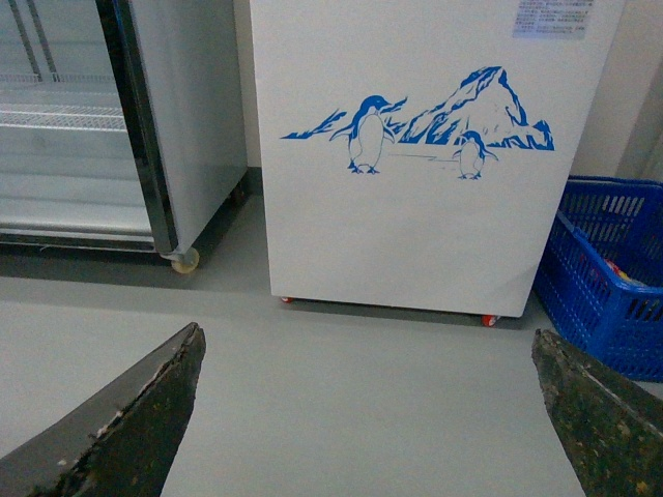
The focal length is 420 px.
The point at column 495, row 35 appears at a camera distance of 567 millimetres.
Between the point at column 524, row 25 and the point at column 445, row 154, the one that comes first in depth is the point at column 524, row 25.
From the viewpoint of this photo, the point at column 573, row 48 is 561 millimetres away.
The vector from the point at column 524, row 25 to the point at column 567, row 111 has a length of 137 millimetres.
